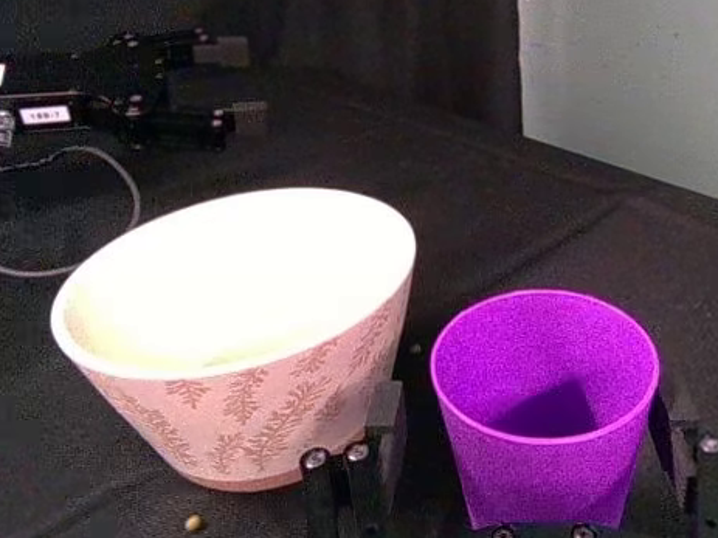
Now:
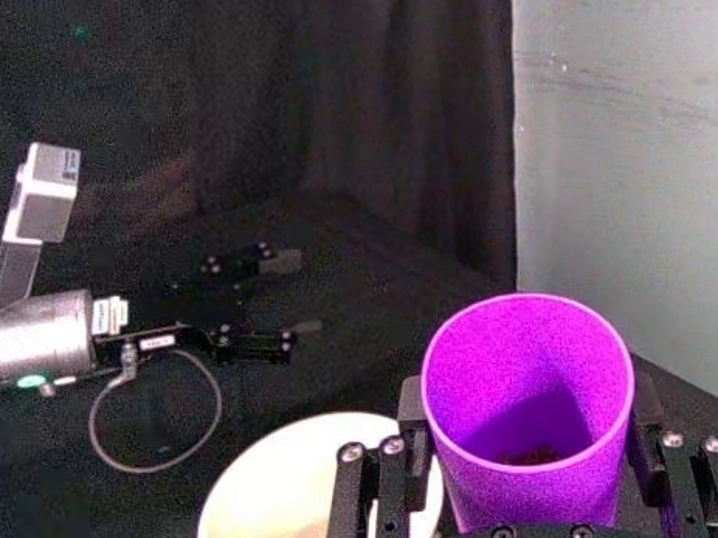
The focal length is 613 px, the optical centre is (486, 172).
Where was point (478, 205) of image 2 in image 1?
[479, 84]
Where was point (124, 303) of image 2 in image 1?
[1, 65]
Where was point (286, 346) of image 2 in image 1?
[217, 123]
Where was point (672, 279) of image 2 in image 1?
[700, 151]
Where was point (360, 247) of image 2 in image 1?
[341, 105]
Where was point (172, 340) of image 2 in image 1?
[66, 114]
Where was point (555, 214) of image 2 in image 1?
[566, 94]
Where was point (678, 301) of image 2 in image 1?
[707, 176]
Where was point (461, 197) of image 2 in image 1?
[460, 76]
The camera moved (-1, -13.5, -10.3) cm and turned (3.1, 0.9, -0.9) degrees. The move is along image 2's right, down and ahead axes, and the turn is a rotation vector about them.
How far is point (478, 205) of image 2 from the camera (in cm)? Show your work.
In image 1: (479, 84)
Lens distortion: small
Corrected for the turn = (479, 84) rotated by (-3.1, -0.9, 0.9) degrees = (471, 117)
Disparity in y = 117 - 205 = -88 px
Pixels from centre = 117 - 172 = -55 px
Depth = (focal length * move down - pixels from centre * move ahead) / disparity = (613 * (-13.5) - (-55) * (-10.3)) / (-88) = (-8275.5 - 566.5) / (-88) = -8842 / (-88) = 100.5 cm
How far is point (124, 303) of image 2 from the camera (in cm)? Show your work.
In image 1: (1, 65)
Lens distortion: small
Corrected for the turn = (1, 65) rotated by (-3.1, -0.9, 0.9) degrees = (-9, 90)
Disparity in y = 90 - 303 = -213 px
Pixels from centre = 90 - 172 = -82 px
Depth = (focal length * move down - pixels from centre * move ahead) / disparity = (613 * (-13.5) - (-82) * (-10.3)) / (-213) = (-8275.5 - 844.6) / (-213) = -9120.1 / (-213) = 42.8 cm
